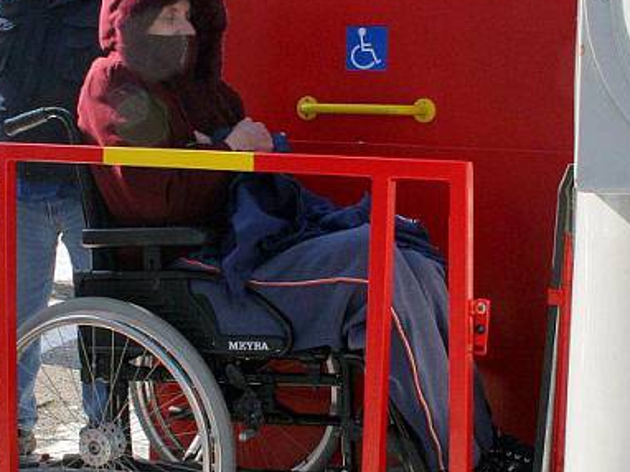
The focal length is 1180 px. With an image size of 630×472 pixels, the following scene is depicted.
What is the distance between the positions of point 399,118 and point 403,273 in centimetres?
90

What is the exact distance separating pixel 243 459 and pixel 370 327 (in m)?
1.52

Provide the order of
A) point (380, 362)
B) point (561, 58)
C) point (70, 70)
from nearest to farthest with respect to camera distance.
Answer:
point (380, 362) < point (561, 58) < point (70, 70)

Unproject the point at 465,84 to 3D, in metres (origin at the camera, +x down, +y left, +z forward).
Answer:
(-0.43, -0.43, 3.35)

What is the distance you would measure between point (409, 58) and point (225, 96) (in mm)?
565

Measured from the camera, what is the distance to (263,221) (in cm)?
283

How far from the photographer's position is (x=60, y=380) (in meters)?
5.67

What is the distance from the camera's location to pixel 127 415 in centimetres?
296

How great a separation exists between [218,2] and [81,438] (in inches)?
47.3

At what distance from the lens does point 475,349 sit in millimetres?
2286

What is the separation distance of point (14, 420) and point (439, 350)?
40.4 inches

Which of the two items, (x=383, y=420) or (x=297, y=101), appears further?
(x=297, y=101)

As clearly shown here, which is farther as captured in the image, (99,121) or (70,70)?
(70,70)

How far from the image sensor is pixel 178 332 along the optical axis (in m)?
2.75

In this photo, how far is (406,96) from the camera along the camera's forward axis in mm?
3396

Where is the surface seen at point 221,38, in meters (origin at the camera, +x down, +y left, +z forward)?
(-0.54, 0.25, 3.19)

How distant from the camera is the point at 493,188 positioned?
3334 millimetres

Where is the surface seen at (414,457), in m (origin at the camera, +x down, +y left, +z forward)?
(0.49, -0.22, 2.63)

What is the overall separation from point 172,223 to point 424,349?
711 millimetres

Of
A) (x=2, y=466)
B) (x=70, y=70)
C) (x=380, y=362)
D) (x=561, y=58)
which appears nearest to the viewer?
(x=380, y=362)

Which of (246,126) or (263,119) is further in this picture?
(263,119)

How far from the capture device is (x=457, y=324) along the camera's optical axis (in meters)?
2.17

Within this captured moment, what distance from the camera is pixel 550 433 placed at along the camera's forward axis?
7.94 feet
